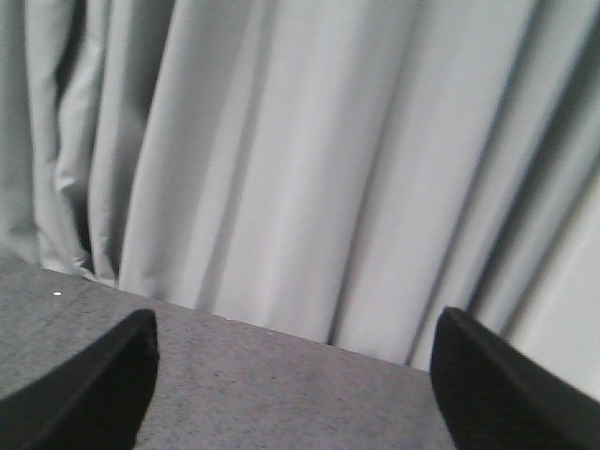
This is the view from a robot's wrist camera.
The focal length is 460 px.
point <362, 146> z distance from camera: 53cm
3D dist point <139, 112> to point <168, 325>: 26cm
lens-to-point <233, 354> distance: 56cm
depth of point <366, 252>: 60cm
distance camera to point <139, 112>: 54cm
